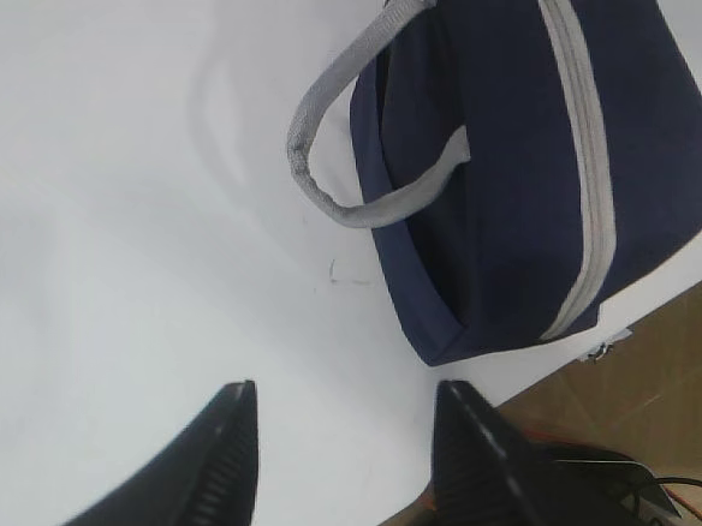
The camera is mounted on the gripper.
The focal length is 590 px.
How far is the grey strap at pixel (410,198) beyond where the jaws currently end, along the gripper axis, in m?
0.207 meters.

What is the forward (approach-axis) distance from the jaw tips to the zipper, in m?
0.163 meters.

How far do the fingertips need to slide left or right to match up with the grey strap at pixel (410,198), in m?
Right 0.036 meters.

Work out how much the end effector should move sideways and vertically to point at the zipper. Report lengths in m.
Right 0.091 meters / up 0.076 meters.

